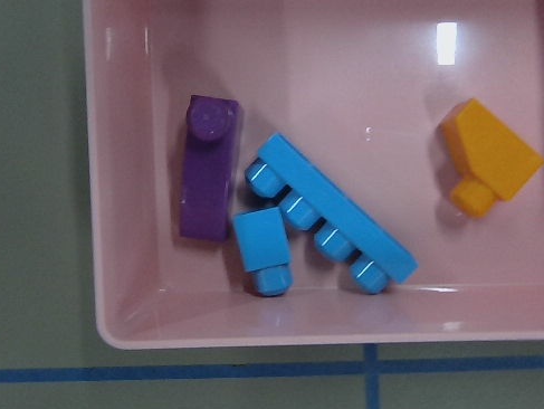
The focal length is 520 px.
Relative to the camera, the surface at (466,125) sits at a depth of 13 inches.
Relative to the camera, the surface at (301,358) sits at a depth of 15 inches.
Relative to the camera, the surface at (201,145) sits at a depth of 13 inches.
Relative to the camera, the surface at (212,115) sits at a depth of 12 inches.
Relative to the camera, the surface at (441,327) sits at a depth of 11 inches.
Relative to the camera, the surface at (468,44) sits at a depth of 14 inches.
